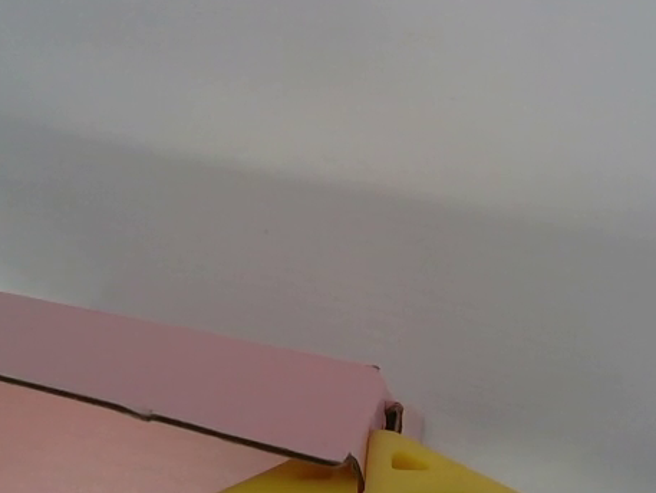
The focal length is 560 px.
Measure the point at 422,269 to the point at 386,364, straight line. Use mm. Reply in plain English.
The point at 422,269 and the point at 386,364 are 39 millimeters apart.
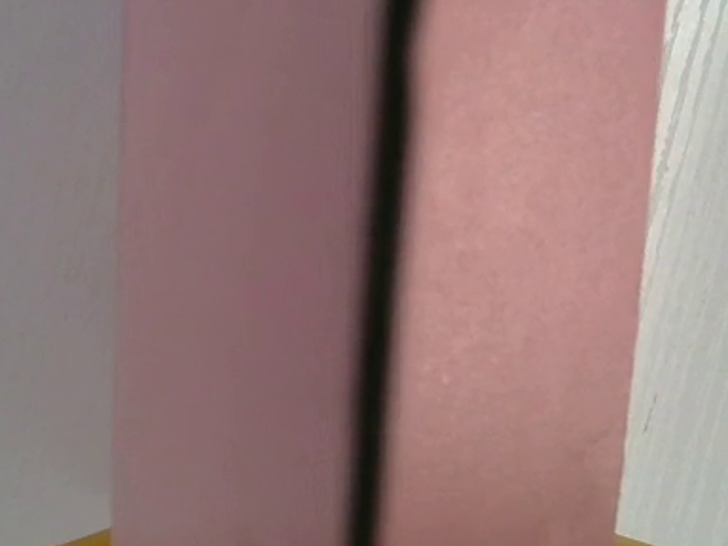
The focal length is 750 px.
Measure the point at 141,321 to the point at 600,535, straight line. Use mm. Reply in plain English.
The point at 141,321 and the point at 600,535 are 43 millimeters apart.
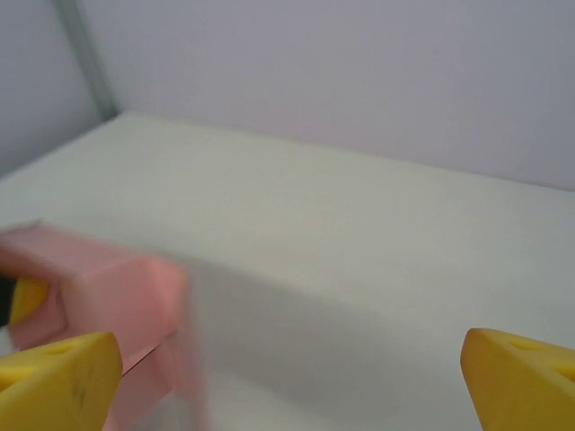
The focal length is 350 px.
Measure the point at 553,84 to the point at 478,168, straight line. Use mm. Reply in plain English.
The point at 553,84 and the point at 478,168 are 150 millimeters apart.
